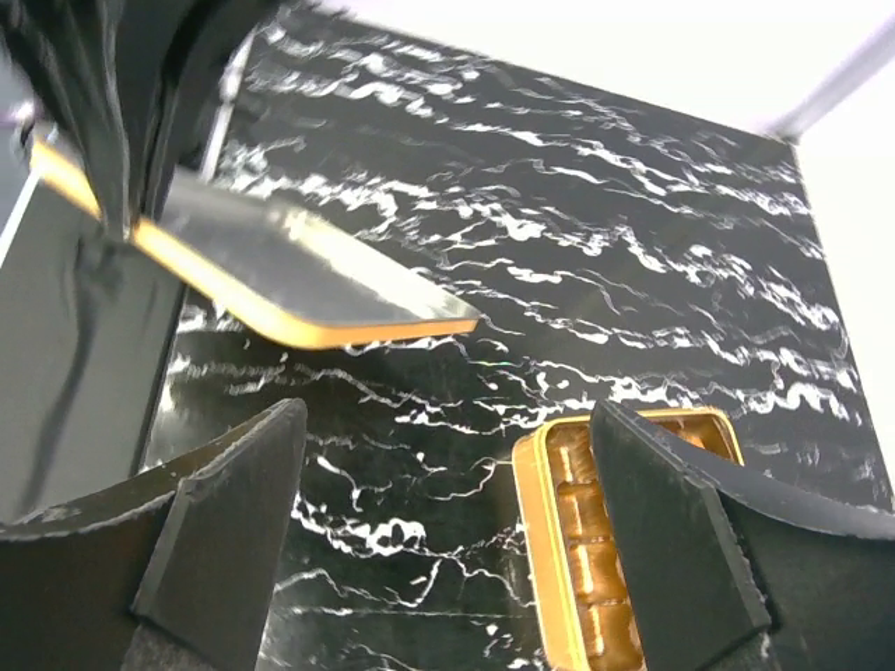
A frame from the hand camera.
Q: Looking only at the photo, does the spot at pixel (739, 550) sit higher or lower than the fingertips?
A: Lower
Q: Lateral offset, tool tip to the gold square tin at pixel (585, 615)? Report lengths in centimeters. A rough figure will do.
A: Right: 10 cm
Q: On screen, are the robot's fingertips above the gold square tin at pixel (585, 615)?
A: Yes
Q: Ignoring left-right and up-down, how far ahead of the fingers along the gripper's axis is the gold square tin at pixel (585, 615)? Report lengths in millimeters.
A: 19 mm
